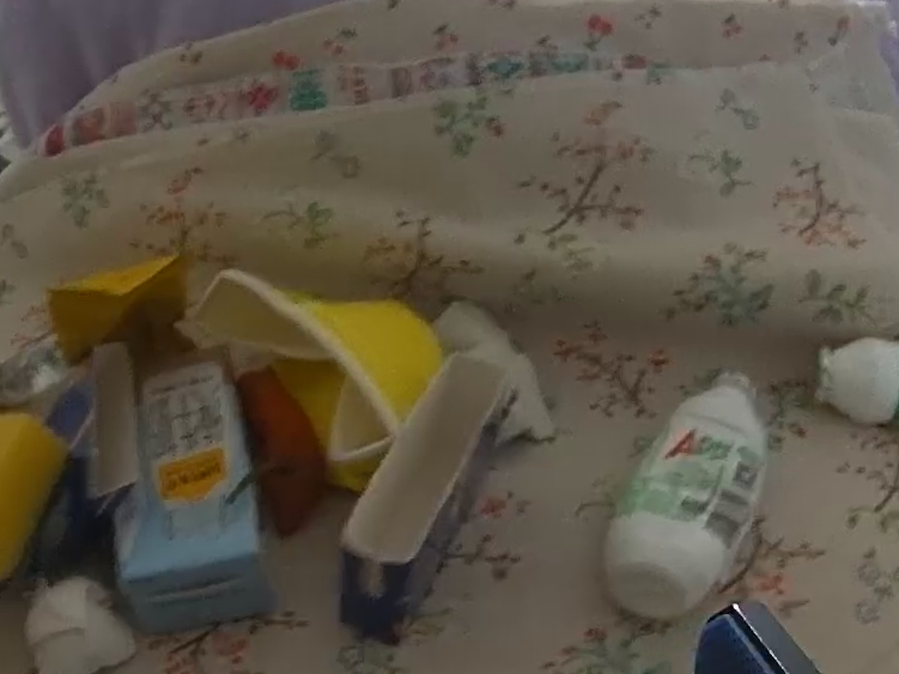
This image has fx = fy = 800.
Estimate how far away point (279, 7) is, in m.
0.375
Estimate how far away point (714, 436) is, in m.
0.313
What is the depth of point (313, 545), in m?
0.310
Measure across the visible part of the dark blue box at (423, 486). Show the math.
Real size ≈ 11.3 cm
Opposite edges: (348, 628), (490, 360)
Size in pixels = √((490 − 348)² + (628 − 360)²) = 303 px
